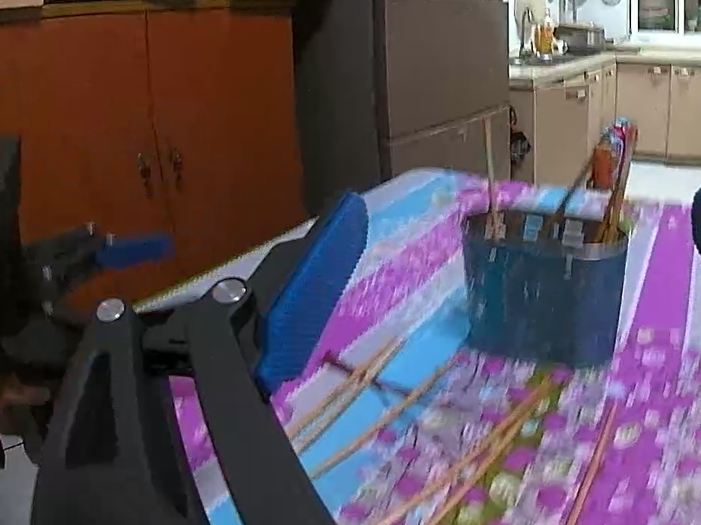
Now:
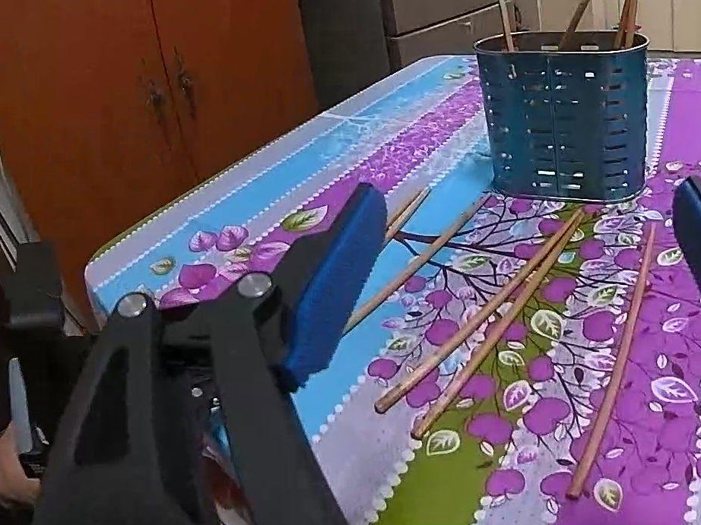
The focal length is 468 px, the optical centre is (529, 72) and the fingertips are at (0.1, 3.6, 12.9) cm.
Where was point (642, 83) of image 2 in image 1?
[620, 266]
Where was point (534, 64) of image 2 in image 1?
[513, 253]
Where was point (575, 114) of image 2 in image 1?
[550, 300]
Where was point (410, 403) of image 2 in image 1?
out of view
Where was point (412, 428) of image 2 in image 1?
out of view
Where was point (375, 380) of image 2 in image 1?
[347, 519]
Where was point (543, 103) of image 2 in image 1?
[519, 287]
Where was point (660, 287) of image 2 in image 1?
[612, 468]
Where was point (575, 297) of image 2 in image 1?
[533, 467]
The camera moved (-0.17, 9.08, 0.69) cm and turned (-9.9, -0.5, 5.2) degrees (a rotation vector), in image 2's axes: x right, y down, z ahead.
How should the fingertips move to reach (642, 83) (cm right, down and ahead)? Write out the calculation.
In image 1: (620, 266)
Lens distortion: too large to triangulate
Depth ~ 38.0 cm
Right of the camera = (x - centre x) * depth / focal length = (642 - 529) * 38.0 / 468 = 9.2 cm
Down from the camera = (y - centre y) * depth / focal length = (83 - 72) * 38.0 / 468 = 0.9 cm
From the fingertips = (right, down, depth) - fingertips = (9.2, 0.9, 38.0) - (0.1, 3.6, 12.9) = (9.1, -2.7, 25.1) cm
Would the fingertips close on that exact spot? no
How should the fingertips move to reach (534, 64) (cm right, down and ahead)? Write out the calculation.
In image 1: (513, 253)
Lens distortion: too large to triangulate
Depth ~ 38.0 cm
Right of the camera = (x - centre x) * depth / focal length = (534 - 529) * 38.0 / 468 = 0.4 cm
Down from the camera = (y - centre y) * depth / focal length = (64 - 72) * 38.0 / 468 = -0.6 cm
From the fingertips = (right, down, depth) - fingertips = (0.4, -0.6, 38.0) - (0.1, 3.6, 12.9) = (0.3, -4.2, 25.1) cm
Would the fingertips close on that exact spot? no
